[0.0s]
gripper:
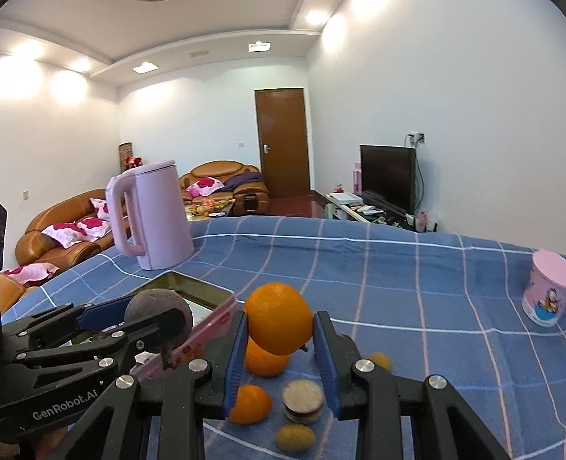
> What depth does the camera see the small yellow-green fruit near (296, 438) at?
Close to 134mm.
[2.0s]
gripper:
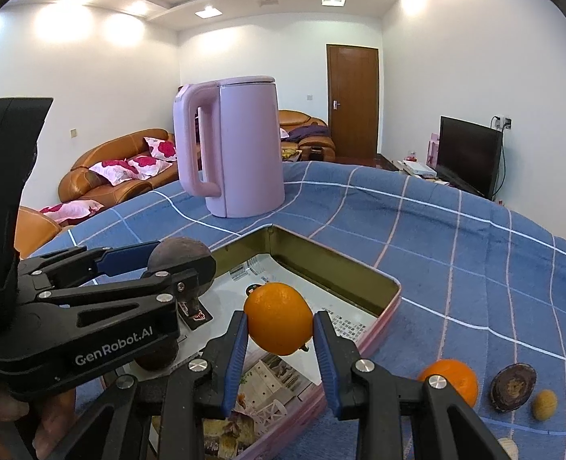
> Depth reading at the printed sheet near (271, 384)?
Somewhere near 145mm.
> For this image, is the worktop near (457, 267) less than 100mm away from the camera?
No
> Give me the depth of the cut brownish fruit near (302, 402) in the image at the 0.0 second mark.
161mm.
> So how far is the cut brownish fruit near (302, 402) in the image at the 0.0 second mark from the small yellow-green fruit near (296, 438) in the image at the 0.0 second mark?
Straight line: 32mm.
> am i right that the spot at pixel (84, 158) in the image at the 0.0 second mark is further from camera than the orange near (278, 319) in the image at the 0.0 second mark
Yes
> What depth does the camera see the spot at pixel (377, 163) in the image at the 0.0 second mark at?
1837mm.
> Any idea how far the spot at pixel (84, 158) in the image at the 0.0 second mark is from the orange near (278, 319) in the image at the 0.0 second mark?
Roughly 4031mm in a straight line.
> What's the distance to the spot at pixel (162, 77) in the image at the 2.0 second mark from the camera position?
About 3160mm.
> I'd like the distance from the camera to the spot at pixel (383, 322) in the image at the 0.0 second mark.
Its depth is about 281mm.
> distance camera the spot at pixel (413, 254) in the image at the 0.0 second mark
Looks like 372mm.
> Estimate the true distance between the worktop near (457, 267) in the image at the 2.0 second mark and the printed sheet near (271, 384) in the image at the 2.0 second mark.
Best guess: 251mm.
